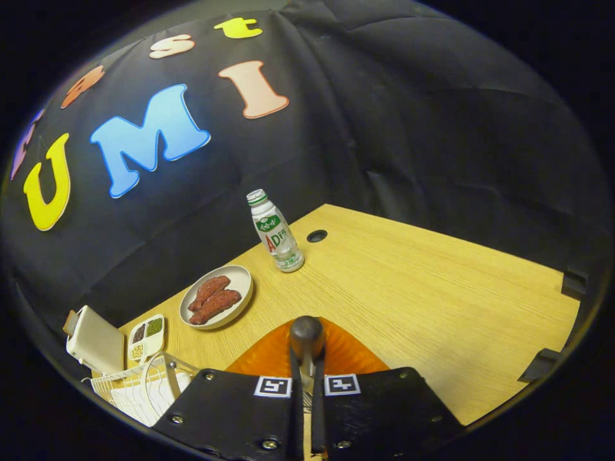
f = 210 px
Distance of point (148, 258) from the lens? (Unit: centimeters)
49.0 cm.

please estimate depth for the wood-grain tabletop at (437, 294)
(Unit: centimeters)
24.4 cm.

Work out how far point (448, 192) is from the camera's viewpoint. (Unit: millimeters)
545 mm.

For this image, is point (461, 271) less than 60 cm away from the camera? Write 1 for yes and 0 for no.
1

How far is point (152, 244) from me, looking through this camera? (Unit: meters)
0.495 m.

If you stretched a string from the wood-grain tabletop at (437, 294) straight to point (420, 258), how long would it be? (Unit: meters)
0.095 m.

